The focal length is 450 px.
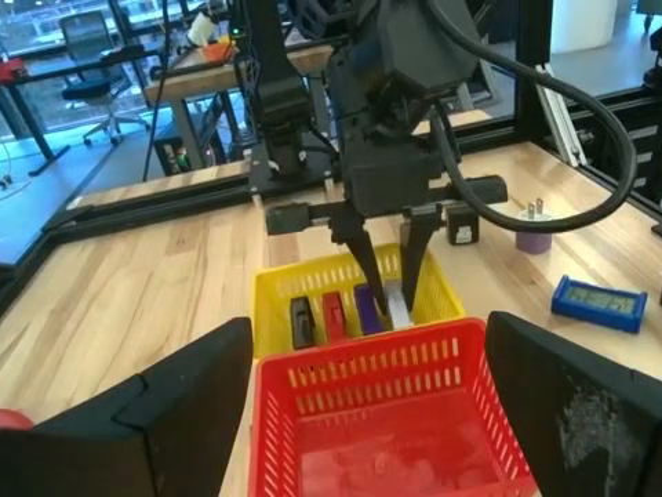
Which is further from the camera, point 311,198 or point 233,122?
point 233,122

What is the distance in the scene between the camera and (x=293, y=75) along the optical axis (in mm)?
574

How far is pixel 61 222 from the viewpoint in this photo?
68.3 cm

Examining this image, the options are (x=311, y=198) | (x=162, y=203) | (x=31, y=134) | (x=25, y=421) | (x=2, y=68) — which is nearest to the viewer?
(x=25, y=421)

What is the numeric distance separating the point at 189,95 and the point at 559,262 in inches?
67.88

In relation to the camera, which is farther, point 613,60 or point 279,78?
point 613,60

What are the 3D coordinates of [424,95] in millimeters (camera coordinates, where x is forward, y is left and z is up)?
(270, -56, 92)

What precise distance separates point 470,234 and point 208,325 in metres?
0.282

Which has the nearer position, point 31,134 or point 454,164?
point 454,164

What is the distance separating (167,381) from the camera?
7.0 centimetres

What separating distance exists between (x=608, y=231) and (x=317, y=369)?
0.337 m

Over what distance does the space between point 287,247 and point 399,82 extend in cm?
30.3

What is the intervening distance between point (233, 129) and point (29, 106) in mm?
2795

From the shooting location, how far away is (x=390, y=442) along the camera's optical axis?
0.963 feet

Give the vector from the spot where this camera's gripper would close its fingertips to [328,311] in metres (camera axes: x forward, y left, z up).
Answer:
(0.253, 0.012, -0.031)

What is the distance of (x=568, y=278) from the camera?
0.376m

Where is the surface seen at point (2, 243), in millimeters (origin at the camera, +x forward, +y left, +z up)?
(2822, 2091, 31)

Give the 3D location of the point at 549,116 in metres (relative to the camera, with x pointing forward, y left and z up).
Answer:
(0.605, -0.298, 0.180)

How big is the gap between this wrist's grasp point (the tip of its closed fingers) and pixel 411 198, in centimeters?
19.3

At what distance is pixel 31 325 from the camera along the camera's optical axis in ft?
1.621

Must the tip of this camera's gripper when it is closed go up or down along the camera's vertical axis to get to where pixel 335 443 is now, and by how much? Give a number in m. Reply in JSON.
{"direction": "down", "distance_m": 0.112}

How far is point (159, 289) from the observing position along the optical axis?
51.0 cm

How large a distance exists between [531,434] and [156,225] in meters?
0.643

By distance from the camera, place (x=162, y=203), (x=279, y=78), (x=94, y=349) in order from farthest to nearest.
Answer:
(x=162, y=203), (x=279, y=78), (x=94, y=349)

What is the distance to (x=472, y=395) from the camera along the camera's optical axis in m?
0.305

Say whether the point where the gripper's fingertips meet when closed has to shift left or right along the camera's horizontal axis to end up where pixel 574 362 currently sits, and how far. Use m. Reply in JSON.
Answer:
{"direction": "right", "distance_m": 0.031}

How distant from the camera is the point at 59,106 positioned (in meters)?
4.383
